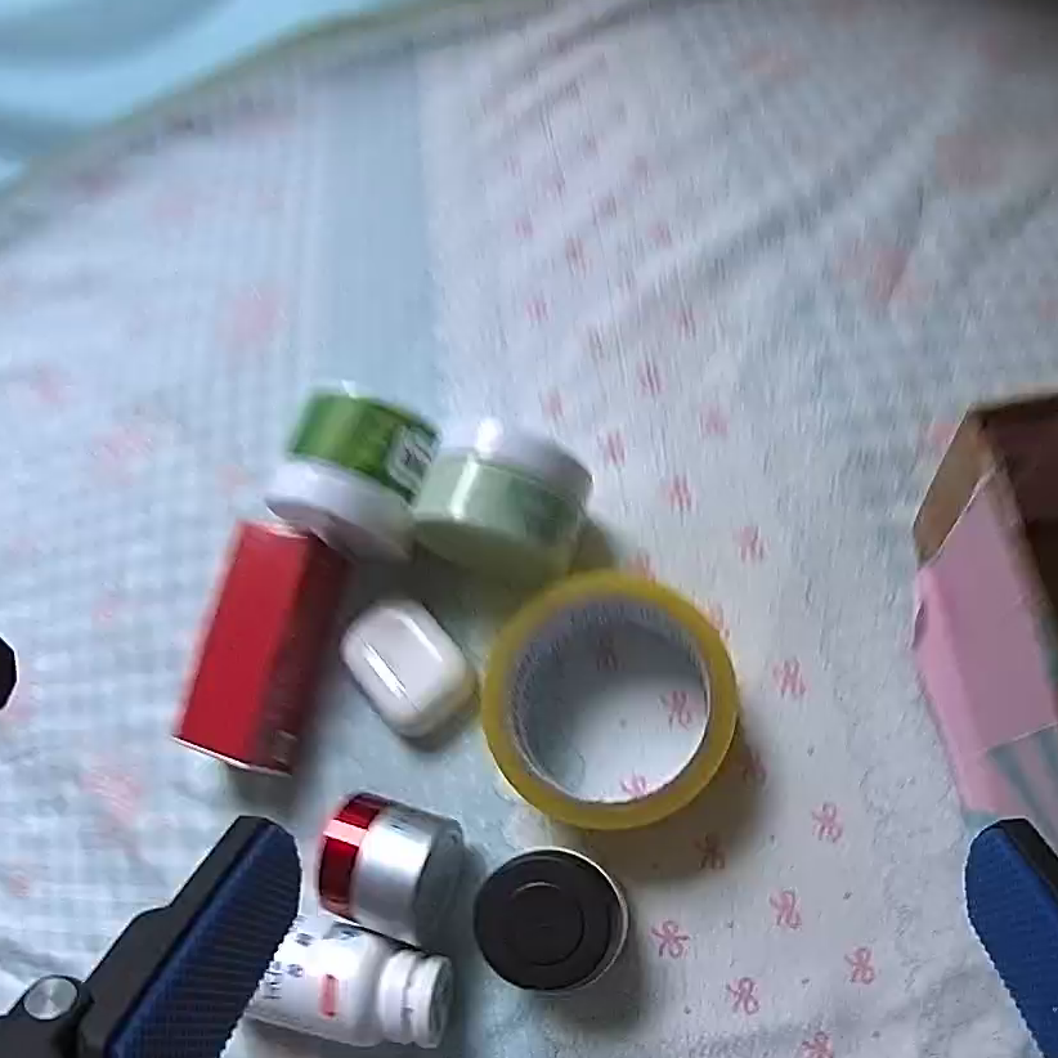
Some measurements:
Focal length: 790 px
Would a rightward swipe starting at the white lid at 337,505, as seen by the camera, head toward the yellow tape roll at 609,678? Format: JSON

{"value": "yes"}

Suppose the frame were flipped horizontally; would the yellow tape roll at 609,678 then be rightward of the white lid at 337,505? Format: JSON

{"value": "no"}

